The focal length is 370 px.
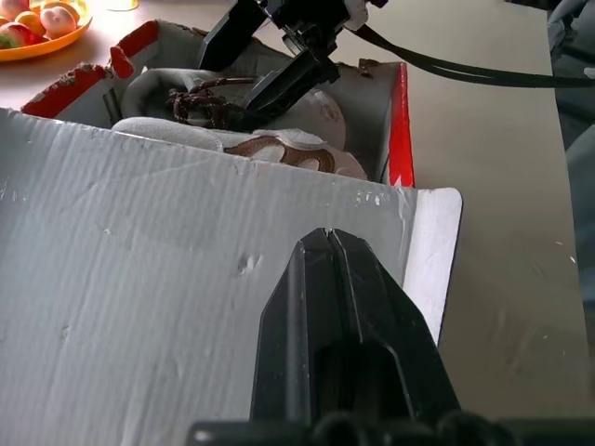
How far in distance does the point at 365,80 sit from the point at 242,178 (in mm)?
152

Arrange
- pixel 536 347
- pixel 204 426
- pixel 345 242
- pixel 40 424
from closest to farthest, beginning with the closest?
pixel 204 426 < pixel 345 242 < pixel 40 424 < pixel 536 347

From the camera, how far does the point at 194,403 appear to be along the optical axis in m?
0.12

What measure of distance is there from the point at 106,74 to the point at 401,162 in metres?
0.18

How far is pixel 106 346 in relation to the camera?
121mm

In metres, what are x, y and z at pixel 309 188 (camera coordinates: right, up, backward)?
(0.005, 0.014, -0.140)

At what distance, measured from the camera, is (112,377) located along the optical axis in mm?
119

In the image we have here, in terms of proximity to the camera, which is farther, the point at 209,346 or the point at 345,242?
the point at 209,346

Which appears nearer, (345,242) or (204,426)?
(204,426)

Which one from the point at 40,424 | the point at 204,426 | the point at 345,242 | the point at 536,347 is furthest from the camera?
the point at 536,347

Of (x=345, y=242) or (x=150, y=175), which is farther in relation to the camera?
(x=150, y=175)

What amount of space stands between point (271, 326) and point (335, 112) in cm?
20.8

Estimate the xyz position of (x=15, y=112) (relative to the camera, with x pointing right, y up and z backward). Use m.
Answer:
(-0.116, 0.046, -0.148)

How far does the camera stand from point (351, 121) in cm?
26.2

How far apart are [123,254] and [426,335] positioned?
0.354 feet

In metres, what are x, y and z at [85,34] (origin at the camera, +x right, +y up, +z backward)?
(-0.242, 0.219, -0.415)

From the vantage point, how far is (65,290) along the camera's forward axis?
5.01 inches

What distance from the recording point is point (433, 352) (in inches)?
2.67

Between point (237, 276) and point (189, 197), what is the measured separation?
3.7 cm

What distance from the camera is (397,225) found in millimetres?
135

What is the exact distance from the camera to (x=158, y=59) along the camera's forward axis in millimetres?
264

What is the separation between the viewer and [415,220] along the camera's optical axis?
0.14 meters

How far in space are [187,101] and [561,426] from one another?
23.3 cm
